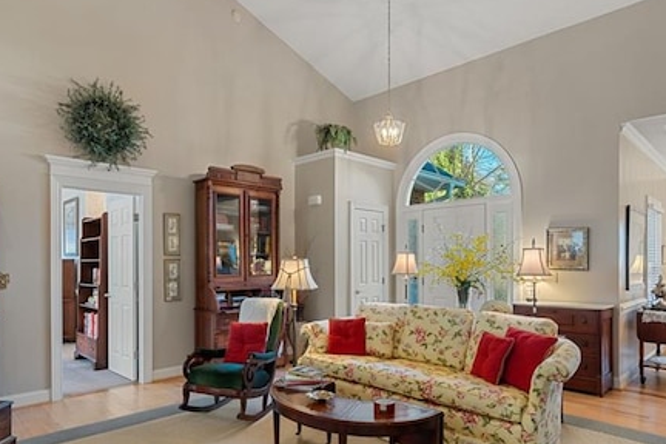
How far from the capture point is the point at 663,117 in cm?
497

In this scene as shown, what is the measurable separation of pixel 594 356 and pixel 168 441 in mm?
4145

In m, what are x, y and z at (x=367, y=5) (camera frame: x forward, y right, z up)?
(5.84, 0.40, 2.51)

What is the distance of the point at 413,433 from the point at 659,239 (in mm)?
6118

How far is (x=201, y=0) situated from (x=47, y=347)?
14.1ft

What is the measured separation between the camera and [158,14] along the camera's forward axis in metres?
5.64

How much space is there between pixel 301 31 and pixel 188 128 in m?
2.05

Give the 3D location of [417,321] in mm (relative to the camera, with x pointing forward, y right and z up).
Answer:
(4247, 747, -891)

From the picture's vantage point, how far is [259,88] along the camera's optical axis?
6.60 meters

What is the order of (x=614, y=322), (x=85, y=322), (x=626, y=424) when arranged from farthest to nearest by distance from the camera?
(x=85, y=322) → (x=614, y=322) → (x=626, y=424)

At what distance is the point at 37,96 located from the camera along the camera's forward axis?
476 cm

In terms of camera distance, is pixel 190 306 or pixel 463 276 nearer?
pixel 463 276

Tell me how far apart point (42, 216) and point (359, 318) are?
3260 millimetres

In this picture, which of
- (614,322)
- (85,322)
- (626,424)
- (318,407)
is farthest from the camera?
(85,322)

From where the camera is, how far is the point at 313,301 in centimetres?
669

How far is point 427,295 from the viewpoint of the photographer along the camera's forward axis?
6791 mm

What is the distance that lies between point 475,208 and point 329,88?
2874 millimetres

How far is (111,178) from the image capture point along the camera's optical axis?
17.0 feet

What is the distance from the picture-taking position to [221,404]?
14.7 ft

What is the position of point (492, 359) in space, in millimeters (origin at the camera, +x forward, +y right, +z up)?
(3369, 1131, -982)

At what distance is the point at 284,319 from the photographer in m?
4.61

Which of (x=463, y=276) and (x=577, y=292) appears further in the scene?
(x=577, y=292)
